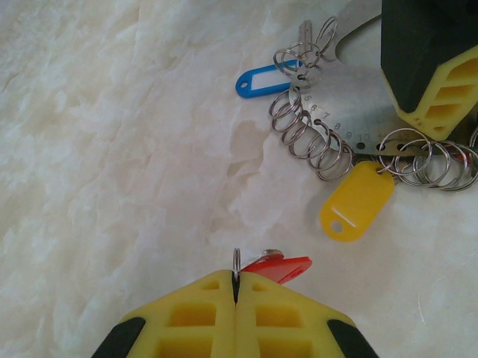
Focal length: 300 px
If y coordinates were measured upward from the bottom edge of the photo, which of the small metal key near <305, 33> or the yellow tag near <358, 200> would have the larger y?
the small metal key
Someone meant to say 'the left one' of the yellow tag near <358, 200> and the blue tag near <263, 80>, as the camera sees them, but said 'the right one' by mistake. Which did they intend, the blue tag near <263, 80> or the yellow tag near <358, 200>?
the blue tag
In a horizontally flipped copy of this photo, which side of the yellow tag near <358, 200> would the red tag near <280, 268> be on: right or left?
right
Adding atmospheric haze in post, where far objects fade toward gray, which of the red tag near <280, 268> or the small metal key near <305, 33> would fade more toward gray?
the small metal key
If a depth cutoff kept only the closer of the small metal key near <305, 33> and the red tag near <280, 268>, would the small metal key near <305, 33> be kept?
no
